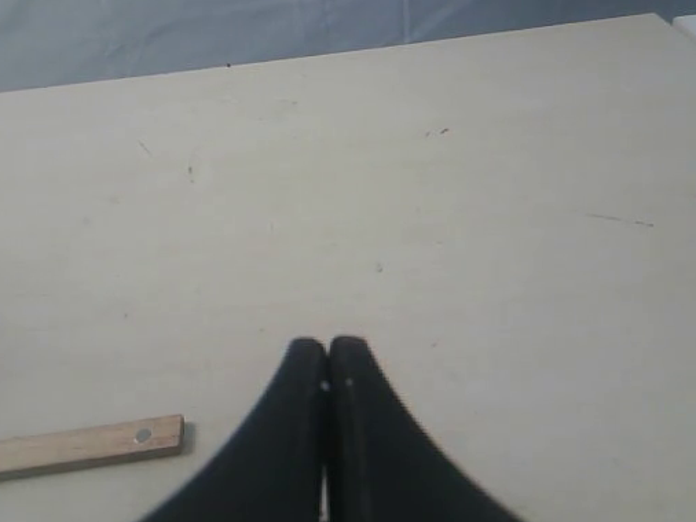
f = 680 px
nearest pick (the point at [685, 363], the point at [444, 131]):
point at [685, 363]
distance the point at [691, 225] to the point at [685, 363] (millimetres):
119
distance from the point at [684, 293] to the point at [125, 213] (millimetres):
364
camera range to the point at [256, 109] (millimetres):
601
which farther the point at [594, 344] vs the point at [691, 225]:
point at [691, 225]
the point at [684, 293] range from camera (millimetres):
385
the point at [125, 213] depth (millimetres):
485
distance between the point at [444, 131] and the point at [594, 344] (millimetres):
241
